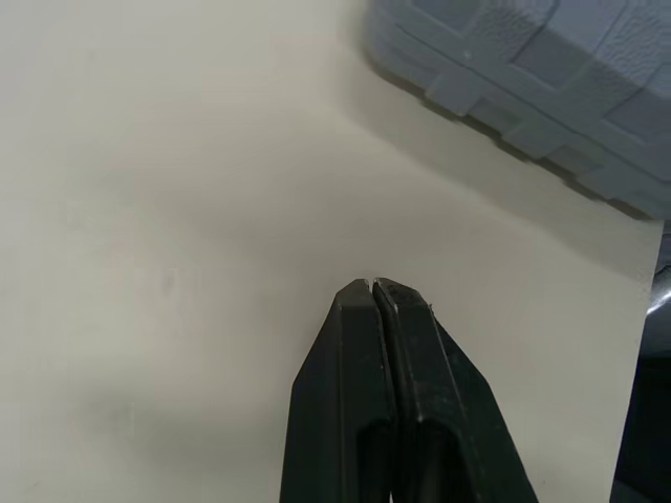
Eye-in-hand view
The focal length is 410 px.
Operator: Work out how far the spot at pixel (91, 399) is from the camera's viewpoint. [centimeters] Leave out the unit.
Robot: 8.4
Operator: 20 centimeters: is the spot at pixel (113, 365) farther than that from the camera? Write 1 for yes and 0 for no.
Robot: 0
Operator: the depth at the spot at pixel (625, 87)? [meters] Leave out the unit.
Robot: 0.085
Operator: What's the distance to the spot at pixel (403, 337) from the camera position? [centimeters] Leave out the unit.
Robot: 6.8
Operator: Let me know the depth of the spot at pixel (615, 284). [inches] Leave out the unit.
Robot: 4.5
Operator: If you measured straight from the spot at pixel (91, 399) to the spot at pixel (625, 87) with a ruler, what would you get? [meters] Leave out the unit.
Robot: 0.129
